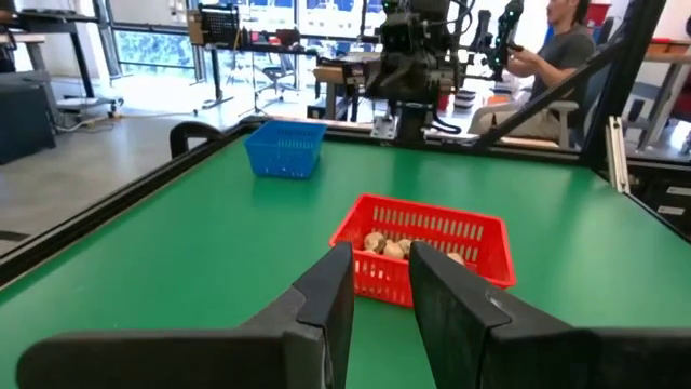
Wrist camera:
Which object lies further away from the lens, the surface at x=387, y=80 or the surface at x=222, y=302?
The surface at x=387, y=80.
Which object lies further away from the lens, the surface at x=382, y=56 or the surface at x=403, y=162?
The surface at x=403, y=162.
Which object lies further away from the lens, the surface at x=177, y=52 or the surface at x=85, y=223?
The surface at x=177, y=52.
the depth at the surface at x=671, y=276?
Approximately 37.9 cm.
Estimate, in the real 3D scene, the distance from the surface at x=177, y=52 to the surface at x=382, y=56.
Approximately 412.1 cm.
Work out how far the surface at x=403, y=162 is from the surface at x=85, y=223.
Approximately 48.8 cm.
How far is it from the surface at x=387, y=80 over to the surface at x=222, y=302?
Approximately 37.4 cm.
